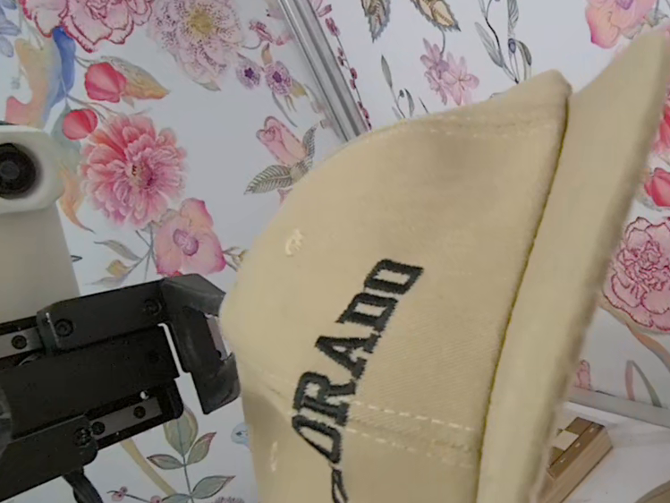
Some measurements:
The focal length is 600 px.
Q: depth from camera for the spot at (255,71)
Roughly is fine. Tell me briefly.
A: 93 cm.
Q: How far from the camera would you say the spot at (54,156) is? Roughly is fine. Tell me briefly.
A: Maybe 29 cm.
Q: How far is the spot at (238,94) beyond the spot at (122,353) as seen from the camera? Roughly is fine. Tell me briefly.
A: Around 61 cm, I think.
Q: Tell me: the spot at (78,441) or the spot at (189,443), which is nearer the camera? Tell me briefly.
A: Going with the spot at (78,441).
